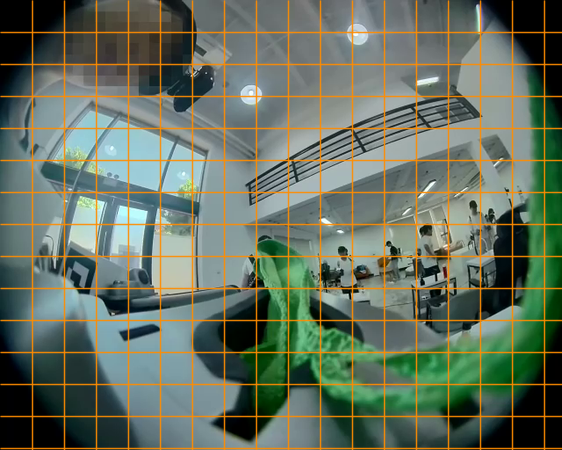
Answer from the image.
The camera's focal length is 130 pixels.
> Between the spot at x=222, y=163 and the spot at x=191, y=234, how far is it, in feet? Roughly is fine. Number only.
7
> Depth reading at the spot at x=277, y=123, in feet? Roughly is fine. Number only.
11
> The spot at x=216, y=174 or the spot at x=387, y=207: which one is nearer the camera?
spot at x=216, y=174
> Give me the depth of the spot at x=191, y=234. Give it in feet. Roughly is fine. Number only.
8
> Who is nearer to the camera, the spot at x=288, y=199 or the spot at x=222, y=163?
spot at x=288, y=199
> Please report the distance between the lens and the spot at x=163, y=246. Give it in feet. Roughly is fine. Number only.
7
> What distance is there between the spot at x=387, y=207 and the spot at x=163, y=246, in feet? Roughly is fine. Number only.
21
